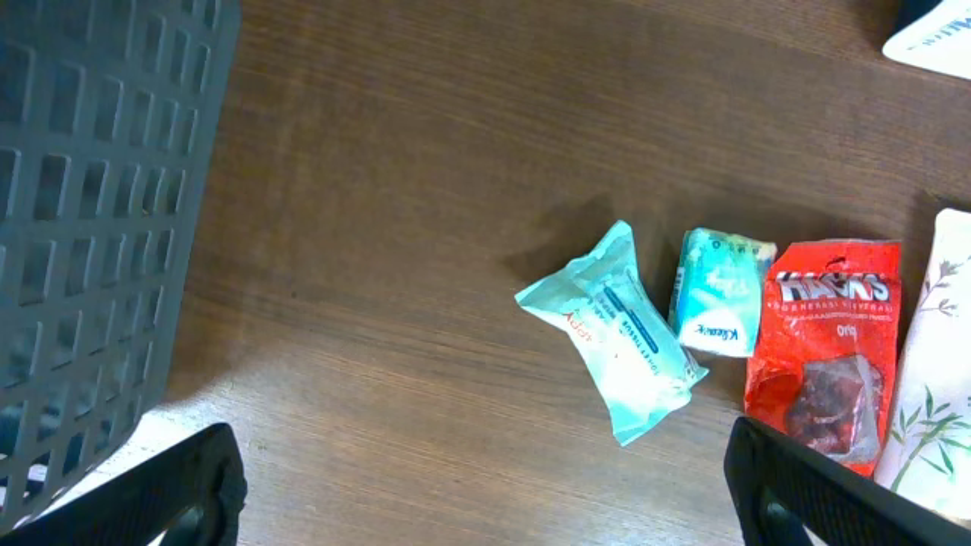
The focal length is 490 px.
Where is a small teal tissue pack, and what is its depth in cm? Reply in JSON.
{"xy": [715, 291], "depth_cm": 30.9}
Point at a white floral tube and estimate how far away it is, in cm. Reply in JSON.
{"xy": [933, 378], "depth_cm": 31.7}
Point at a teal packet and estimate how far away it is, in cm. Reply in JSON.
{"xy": [625, 329], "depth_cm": 29.6}
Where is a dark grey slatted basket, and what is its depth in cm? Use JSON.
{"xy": [91, 213], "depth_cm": 22.6}
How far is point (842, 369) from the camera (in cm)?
29.8
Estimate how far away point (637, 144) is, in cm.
33.2
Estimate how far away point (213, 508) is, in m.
0.088
